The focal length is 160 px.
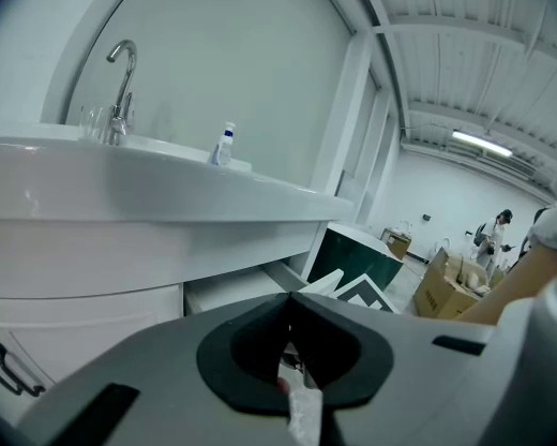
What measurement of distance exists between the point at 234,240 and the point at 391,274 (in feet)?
2.22

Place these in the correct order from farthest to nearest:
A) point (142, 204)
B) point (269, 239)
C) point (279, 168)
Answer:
point (279, 168)
point (269, 239)
point (142, 204)

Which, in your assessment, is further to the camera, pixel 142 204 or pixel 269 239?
pixel 269 239

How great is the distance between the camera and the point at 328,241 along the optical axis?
570 mm

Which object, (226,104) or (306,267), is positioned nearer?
(306,267)

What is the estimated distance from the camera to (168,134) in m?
0.52

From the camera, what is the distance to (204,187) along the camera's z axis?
119 millimetres

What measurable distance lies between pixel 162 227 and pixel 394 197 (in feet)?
13.12

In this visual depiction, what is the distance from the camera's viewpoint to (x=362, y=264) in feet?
1.76

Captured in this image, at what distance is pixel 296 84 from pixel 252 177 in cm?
106.3

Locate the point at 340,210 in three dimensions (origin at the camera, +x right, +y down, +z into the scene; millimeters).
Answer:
(130, -26, 325)

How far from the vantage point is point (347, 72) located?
1.01m

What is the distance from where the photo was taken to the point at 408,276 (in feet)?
6.30

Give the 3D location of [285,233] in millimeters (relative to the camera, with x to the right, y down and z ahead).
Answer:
(12, 18, 283)

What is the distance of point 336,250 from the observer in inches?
22.18

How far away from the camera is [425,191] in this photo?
2.66 m

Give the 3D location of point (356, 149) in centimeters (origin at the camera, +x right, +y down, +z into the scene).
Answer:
(93.7, -89.5, 172.6)

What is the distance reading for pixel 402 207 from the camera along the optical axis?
2.98 meters

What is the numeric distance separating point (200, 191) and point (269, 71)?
0.96 m

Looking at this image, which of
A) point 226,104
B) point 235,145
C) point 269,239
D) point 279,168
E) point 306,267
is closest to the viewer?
point 269,239

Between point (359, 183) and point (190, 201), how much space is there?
2130mm

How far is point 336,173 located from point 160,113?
4.023 ft

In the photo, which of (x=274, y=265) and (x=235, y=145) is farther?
(x=235, y=145)
